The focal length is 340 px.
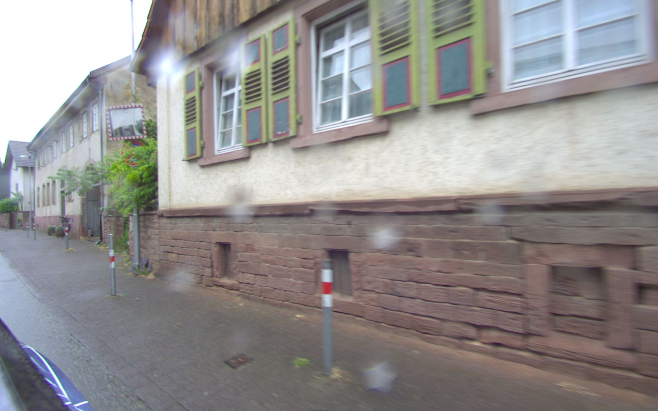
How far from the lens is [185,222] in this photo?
241 inches

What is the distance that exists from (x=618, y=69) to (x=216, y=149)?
5.27m

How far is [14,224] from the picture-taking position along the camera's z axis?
35.7m

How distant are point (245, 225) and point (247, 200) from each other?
1.15ft

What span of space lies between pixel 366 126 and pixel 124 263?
28.6 feet

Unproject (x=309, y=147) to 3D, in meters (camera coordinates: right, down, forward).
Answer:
(-0.18, -0.70, 4.29)

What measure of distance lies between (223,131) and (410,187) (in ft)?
12.1

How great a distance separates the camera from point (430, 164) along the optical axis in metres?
3.27

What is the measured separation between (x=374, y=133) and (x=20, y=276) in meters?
9.28

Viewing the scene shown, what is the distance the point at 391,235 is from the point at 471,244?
78 cm

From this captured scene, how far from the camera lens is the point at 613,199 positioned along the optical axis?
94.1 inches

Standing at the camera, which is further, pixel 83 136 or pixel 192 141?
pixel 83 136

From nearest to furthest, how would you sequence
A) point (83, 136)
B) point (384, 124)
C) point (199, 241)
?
point (384, 124), point (199, 241), point (83, 136)

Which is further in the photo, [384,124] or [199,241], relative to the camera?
[199,241]

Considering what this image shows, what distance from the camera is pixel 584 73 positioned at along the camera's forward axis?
2.52m

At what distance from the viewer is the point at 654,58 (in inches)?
90.4

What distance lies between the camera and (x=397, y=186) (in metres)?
3.50

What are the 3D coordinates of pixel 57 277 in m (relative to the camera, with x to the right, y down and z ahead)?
(-5.99, 1.60, 7.68)

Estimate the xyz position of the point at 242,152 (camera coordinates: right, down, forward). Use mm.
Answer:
(-1206, -738, 5052)

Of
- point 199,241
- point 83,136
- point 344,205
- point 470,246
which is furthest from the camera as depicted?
point 83,136

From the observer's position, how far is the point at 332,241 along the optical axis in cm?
399

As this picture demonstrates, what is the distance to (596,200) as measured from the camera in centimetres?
245

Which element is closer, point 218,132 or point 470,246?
point 470,246
